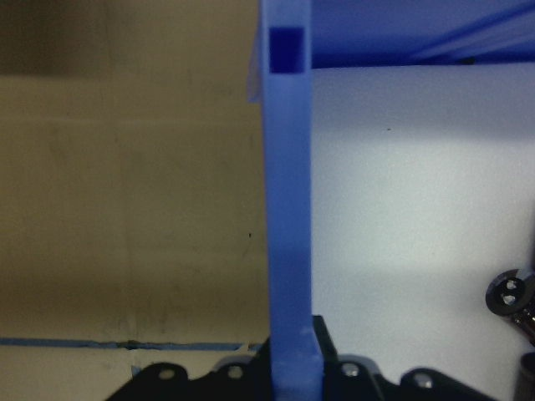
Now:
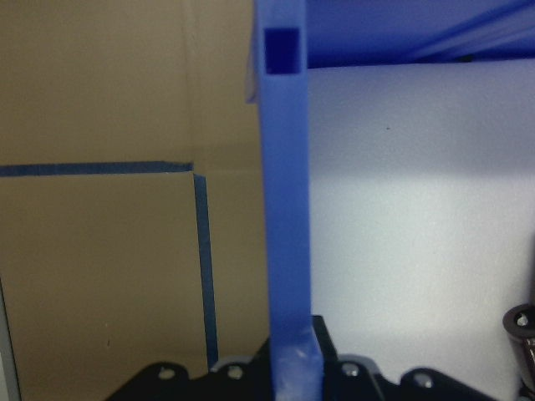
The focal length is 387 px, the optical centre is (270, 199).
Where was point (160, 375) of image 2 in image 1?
on the gripper
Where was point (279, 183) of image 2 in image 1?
moved
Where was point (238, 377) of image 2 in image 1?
on the gripper
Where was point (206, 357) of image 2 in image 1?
out of view
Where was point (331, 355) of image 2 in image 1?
on the gripper
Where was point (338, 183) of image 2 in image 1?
out of view
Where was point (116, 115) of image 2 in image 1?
out of view
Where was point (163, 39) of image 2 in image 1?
out of view
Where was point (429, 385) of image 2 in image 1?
on the gripper
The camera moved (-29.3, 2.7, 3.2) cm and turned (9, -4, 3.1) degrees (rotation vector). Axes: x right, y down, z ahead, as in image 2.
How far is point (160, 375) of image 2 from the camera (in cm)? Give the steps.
In image 1: it moves with the camera, so can't triangulate
Estimated depth ~ 10.9 cm
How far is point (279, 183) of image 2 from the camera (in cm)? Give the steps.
In image 1: it moved, so can't triangulate
Estimated depth ~ 8.1 cm
